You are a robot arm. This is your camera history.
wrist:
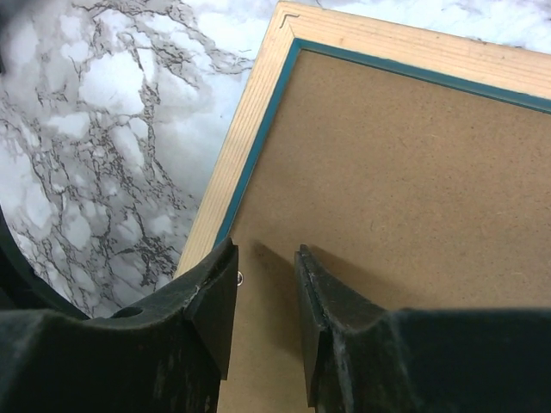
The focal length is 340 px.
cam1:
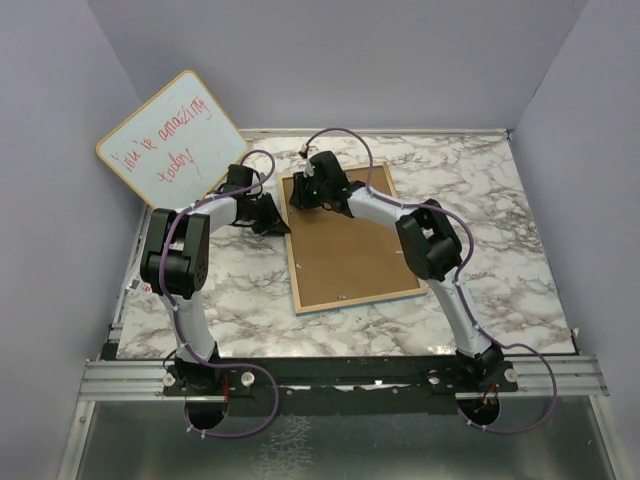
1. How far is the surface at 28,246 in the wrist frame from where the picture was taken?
Around 9.4 in.
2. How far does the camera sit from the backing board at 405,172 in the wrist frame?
Around 5.4 in.
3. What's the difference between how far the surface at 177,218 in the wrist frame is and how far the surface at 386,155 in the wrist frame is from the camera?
Around 2.0 in.
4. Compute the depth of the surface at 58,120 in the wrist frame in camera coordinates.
Around 9.1 in.
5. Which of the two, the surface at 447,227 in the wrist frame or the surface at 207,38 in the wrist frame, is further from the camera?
The surface at 207,38 in the wrist frame.
